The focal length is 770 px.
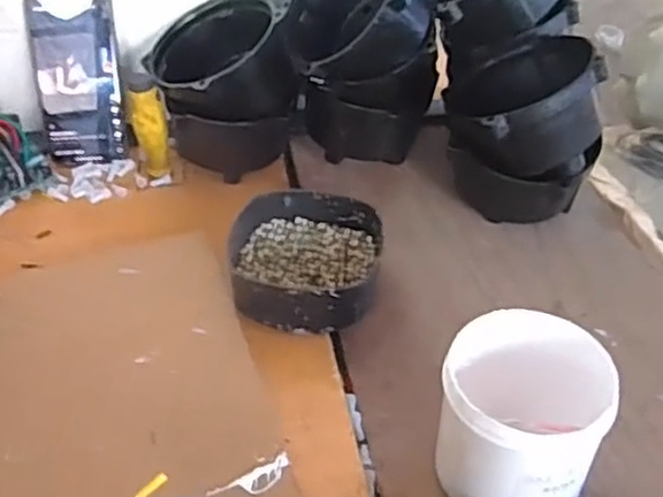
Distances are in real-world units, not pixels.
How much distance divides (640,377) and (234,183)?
1.308 feet

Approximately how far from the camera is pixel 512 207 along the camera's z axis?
703 mm

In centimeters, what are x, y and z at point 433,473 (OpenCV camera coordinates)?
(6.6, 14.7, 50.2)

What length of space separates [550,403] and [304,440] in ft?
0.54

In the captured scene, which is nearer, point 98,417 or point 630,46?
point 98,417

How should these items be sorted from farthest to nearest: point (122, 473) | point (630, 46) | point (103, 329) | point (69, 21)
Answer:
1. point (630, 46)
2. point (69, 21)
3. point (103, 329)
4. point (122, 473)

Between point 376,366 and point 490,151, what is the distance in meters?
0.21

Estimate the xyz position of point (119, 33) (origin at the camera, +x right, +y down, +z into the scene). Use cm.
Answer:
(-21.5, -21.6, 77.1)

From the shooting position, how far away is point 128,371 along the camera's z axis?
54.7 centimetres

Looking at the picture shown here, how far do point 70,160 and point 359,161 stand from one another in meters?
0.29

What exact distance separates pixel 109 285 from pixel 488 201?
34.8cm

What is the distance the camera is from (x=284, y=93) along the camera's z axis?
731 millimetres

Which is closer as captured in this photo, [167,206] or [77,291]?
[77,291]

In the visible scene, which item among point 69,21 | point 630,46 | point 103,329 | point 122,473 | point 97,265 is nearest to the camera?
point 122,473

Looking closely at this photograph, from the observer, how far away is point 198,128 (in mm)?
697

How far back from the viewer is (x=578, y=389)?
1.493 feet

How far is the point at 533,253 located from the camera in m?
0.68

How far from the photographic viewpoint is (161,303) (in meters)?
0.60

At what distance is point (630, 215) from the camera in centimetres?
71.4

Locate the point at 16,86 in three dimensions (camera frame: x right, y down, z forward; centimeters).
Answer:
(-32.5, -16.7, 78.5)

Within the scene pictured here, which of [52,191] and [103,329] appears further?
[52,191]

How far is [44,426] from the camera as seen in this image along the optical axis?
1.688 feet

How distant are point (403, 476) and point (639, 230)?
1.119ft
